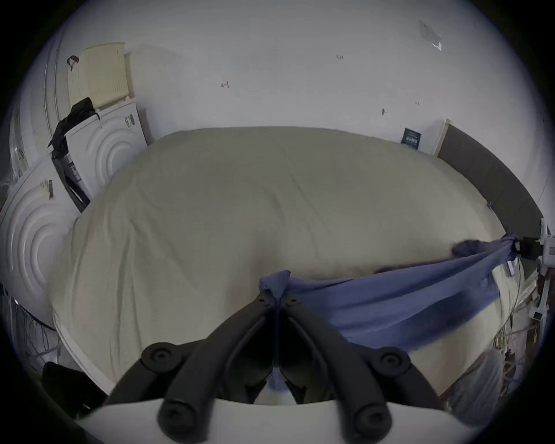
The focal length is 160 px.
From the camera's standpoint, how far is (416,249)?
25.7 centimetres

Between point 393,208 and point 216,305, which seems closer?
point 216,305

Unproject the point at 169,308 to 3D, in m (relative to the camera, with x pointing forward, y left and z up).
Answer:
(0.188, 0.162, -0.128)

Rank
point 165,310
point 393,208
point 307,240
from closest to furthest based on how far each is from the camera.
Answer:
point 165,310
point 307,240
point 393,208

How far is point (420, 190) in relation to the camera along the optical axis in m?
0.41

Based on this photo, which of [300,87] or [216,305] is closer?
[216,305]

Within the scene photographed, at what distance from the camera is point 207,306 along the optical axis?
19.9 centimetres

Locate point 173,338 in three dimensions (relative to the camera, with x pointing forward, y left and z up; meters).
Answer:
(0.160, 0.147, -0.162)

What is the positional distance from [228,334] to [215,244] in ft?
0.74

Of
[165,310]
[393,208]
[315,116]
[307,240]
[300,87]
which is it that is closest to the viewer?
[165,310]

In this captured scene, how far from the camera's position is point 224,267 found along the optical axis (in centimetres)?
24.1

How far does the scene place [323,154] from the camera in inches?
20.82

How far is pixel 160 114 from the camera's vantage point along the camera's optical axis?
75.9 centimetres

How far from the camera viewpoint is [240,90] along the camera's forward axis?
718 millimetres

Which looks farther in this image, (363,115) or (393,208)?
(363,115)

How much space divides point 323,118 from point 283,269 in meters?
0.95

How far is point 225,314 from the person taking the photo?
0.633 feet

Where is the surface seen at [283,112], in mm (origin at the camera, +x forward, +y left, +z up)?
(823, -32, 648)

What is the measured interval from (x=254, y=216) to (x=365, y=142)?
2.455ft

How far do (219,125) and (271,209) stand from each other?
87.3 centimetres

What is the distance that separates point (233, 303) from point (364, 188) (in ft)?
1.31

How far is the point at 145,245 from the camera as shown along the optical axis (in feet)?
0.84

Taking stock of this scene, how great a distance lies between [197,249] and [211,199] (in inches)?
5.27
